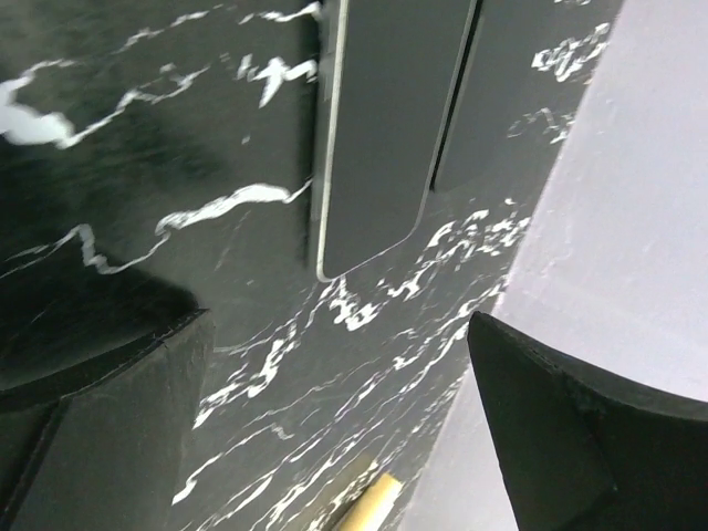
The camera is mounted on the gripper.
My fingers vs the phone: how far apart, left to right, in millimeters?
right by 18mm
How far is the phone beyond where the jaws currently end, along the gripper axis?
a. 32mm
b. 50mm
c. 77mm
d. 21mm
c. 77mm
